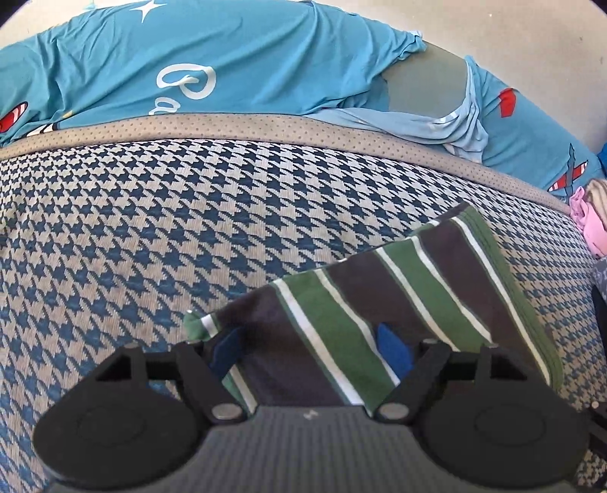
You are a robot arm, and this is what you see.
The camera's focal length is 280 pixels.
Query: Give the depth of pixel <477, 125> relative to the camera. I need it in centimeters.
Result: Pixel <477, 125> sits about 33.4 centimeters away.
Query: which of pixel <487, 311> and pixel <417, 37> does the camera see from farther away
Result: Looks like pixel <417, 37>.
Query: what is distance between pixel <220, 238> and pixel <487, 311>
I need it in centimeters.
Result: About 21.1 centimeters.
